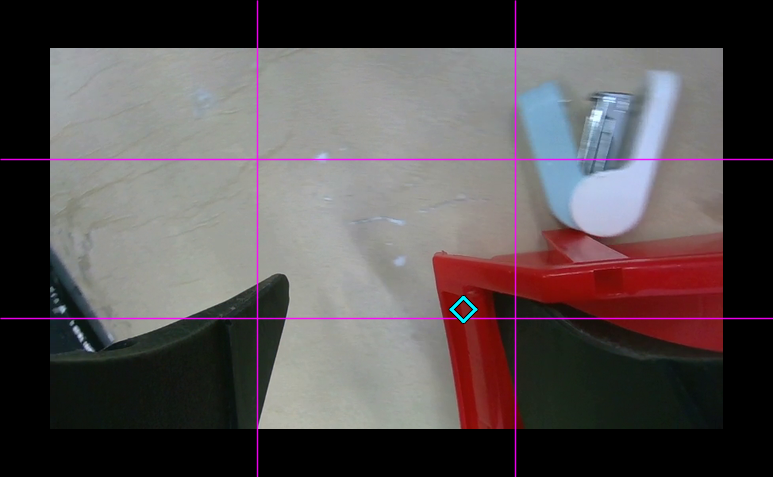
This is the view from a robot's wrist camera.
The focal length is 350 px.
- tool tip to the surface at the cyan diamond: 1.3 inches
